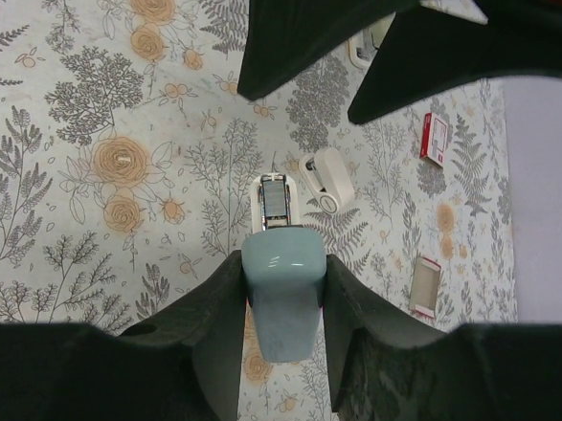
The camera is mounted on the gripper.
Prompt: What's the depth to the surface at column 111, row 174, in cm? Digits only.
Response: 29

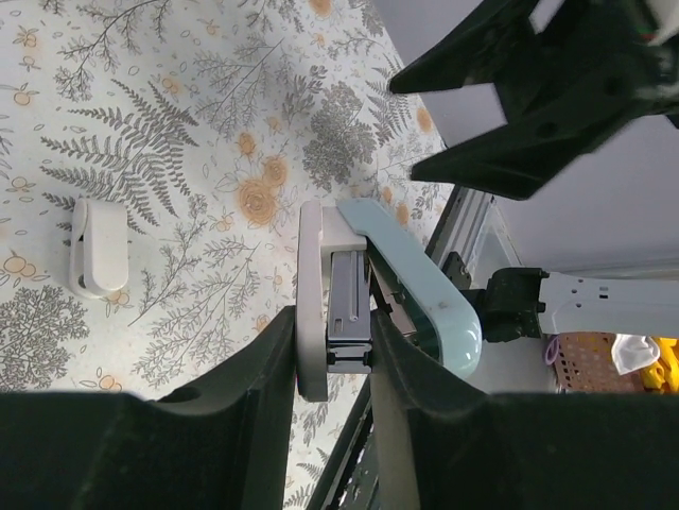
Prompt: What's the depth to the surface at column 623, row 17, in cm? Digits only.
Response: 19

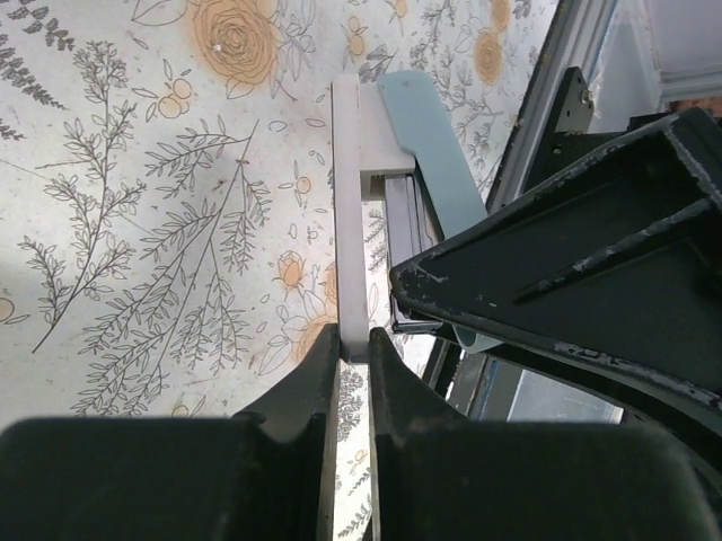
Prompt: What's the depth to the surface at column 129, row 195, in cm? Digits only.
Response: 18

